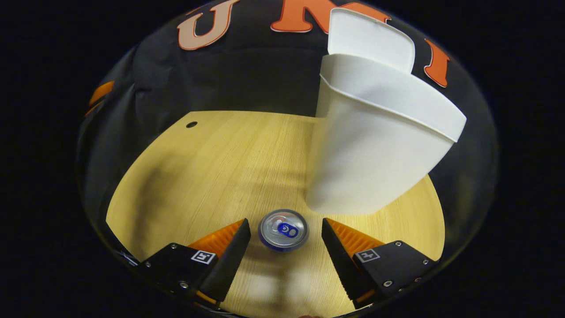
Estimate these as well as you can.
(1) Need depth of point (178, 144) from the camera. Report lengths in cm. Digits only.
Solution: 39.9
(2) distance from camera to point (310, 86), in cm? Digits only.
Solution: 43.2
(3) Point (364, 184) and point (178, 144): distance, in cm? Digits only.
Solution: 54.8
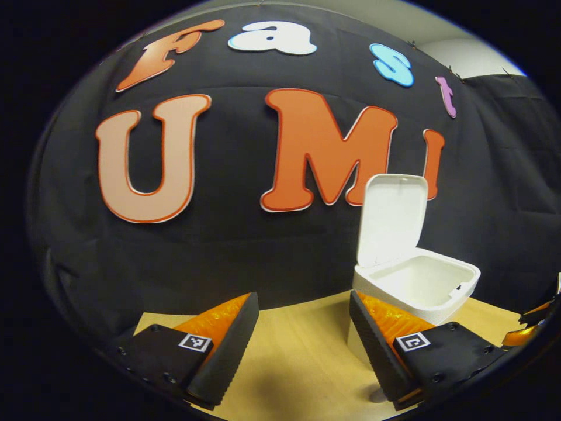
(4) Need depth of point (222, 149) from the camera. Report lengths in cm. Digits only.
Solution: 37.5
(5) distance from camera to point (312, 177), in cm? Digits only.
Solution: 42.0
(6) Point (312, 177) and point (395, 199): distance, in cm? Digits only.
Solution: 19.2
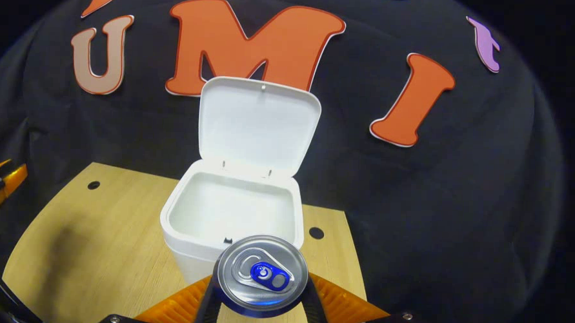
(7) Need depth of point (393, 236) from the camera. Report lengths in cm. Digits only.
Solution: 67.2
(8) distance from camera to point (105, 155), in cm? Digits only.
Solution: 50.8
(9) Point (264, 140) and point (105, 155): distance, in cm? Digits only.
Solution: 60.0
